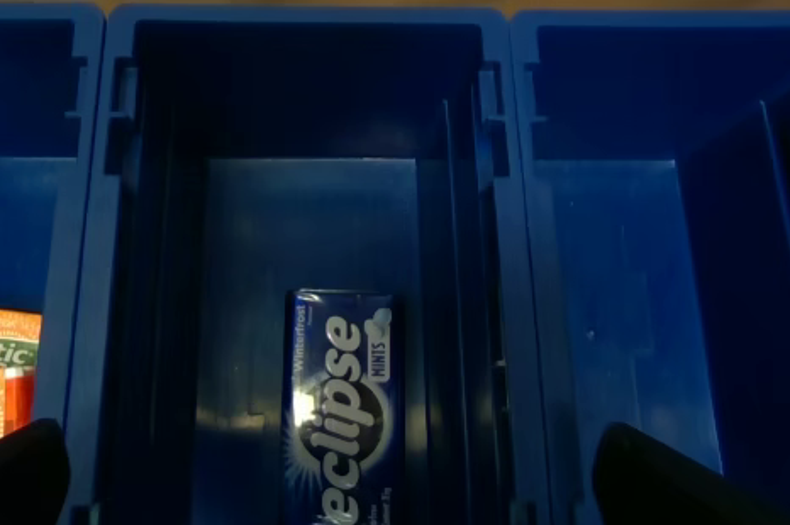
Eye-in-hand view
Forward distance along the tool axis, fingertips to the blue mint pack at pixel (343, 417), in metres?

0.05 m

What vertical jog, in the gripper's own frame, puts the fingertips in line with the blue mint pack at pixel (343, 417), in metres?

0.05 m down

